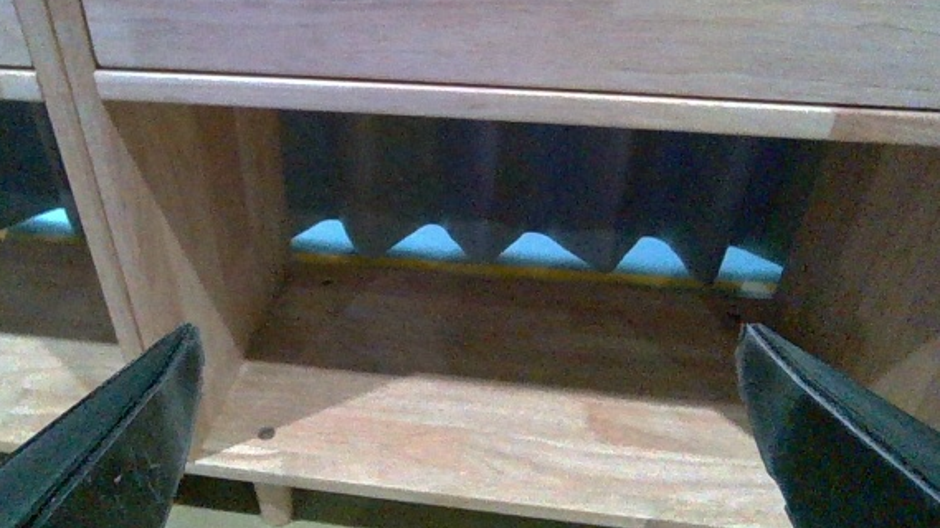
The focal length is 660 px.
Prompt: What's the straight-line gap from fingertip to the central uprights @ (48, 80)?
A. 738mm B. 518mm C. 363mm
Response: C.

